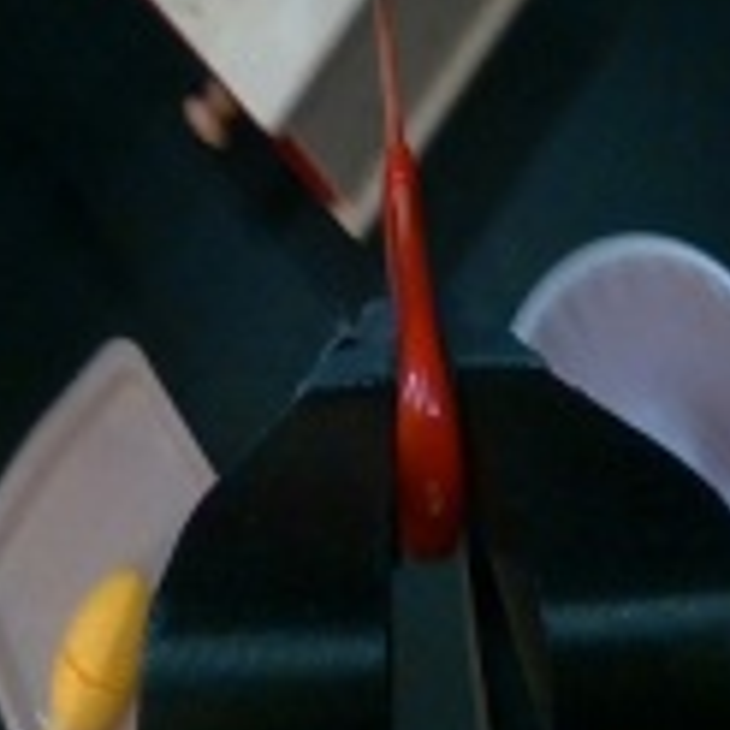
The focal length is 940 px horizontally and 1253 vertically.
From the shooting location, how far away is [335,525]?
0.09 meters

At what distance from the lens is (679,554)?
82mm

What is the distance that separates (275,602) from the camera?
0.261 feet

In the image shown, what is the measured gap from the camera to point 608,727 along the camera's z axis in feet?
0.24

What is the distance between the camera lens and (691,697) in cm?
7.5

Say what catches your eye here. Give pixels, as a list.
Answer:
- knife (394, 222)
